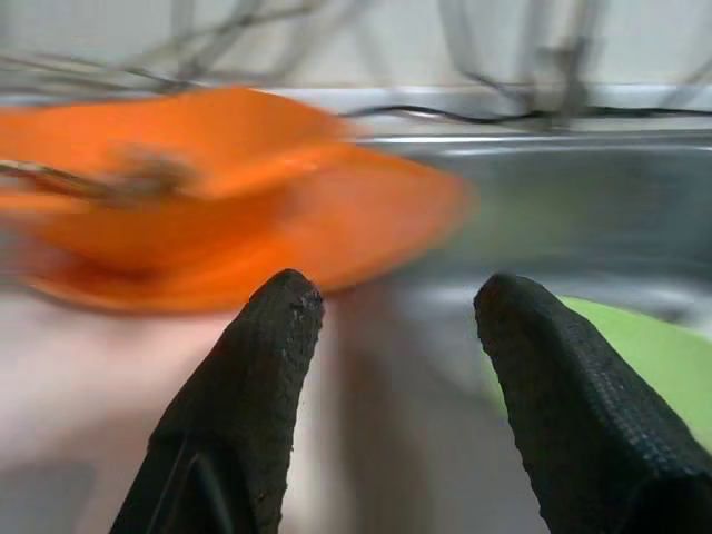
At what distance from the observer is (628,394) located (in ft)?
0.203

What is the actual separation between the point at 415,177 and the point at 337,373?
169 mm

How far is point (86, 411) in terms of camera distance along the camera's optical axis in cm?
16.0

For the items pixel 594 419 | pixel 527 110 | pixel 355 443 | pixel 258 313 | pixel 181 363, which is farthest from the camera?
pixel 527 110

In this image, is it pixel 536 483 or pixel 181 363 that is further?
pixel 181 363

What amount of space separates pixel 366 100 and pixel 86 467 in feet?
1.464

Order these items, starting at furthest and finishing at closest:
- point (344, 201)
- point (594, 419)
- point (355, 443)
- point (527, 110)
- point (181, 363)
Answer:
point (527, 110)
point (344, 201)
point (181, 363)
point (355, 443)
point (594, 419)

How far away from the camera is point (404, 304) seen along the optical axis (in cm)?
46.9

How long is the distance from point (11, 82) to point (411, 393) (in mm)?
497

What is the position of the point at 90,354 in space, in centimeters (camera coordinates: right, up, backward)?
(-11.0, -3.6, -18.4)

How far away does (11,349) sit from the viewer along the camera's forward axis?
0.187 meters

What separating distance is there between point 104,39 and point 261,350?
0.496 m

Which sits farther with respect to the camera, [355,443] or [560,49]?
[560,49]

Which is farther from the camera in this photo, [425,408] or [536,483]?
[425,408]

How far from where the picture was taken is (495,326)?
0.314ft

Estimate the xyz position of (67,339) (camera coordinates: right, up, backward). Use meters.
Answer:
(-0.124, -0.031, -0.191)

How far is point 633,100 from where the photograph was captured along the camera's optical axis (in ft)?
1.731

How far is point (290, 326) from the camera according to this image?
3.27 inches

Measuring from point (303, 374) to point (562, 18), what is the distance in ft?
1.748

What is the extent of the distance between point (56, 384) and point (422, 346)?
1.091 feet

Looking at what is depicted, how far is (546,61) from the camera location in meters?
0.500

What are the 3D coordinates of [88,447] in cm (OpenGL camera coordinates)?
(-8.9, -6.0, -14.8)

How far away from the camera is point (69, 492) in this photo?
13.5 cm
